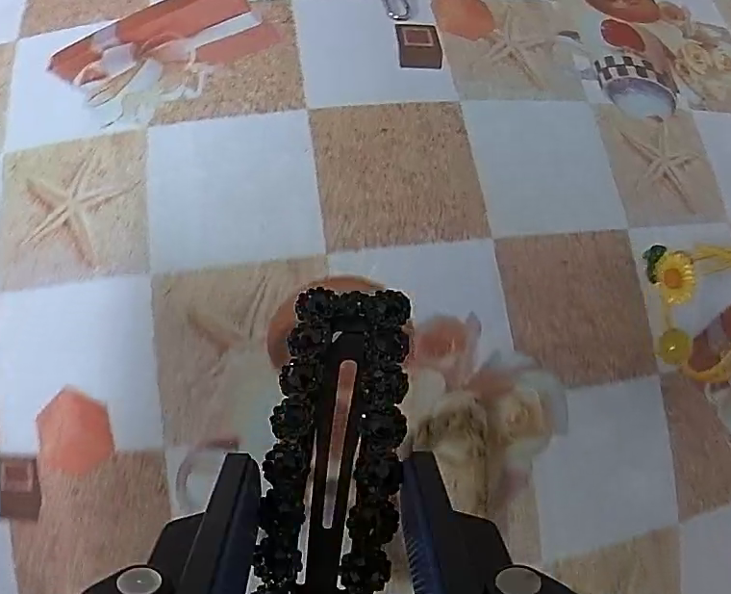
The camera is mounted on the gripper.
The depth of the surface at [597, 379] is 9 inches.
The straight-line distance between the surface at [569, 133] and the surface at [289, 104] is 5 inches.
The vector from the surface at [27, 302] to the surface at [271, 328] has a length of 4 inches.
The z-distance from the camera to the surface at [569, 133] is 10 inches.
The estimated distance from the surface at [597, 379] to the surface at [405, 236] is 4 inches.
Comparing the surface at [27, 302] and the surface at [289, 104], the smaller distance from the camera belongs to the surface at [27, 302].
